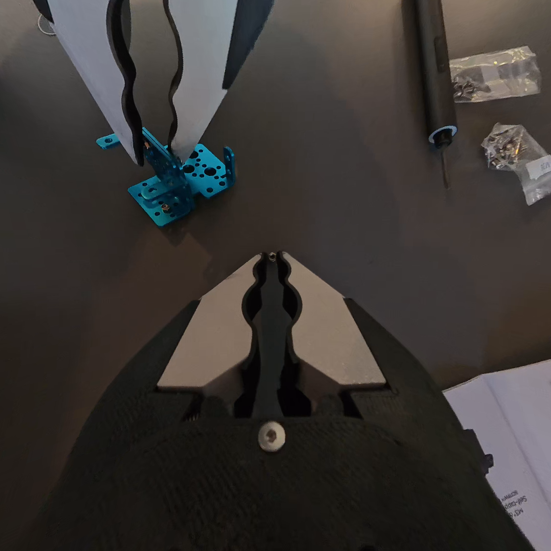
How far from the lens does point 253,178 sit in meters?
0.166

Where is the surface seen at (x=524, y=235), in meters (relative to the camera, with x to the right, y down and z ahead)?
(0.160, -0.026, 0.149)

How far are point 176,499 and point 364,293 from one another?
133 millimetres

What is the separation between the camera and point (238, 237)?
159 millimetres

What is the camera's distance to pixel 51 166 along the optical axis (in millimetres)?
176

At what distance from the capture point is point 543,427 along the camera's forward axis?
0.124 metres

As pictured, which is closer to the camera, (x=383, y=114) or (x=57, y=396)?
(x=57, y=396)

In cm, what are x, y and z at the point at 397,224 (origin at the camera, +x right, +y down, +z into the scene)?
(8.2, -3.4, 15.4)

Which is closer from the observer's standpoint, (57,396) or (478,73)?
(57,396)

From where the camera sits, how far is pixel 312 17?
0.621 ft

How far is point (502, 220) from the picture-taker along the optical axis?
151mm

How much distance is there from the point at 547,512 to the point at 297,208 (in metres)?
0.214

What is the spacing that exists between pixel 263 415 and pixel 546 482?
0.500ft

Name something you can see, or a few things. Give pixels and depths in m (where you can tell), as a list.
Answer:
- black screwdriver (429,74): 0.161 m
- assembly (205,176): 0.159 m
- white printed booklet (506,432): 0.127 m
- small metal nut (271,256)

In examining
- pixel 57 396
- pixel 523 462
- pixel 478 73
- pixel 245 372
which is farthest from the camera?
pixel 478 73

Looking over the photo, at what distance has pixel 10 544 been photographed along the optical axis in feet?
0.430

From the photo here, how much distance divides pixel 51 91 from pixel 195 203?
162mm

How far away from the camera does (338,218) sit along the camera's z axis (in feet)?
0.515
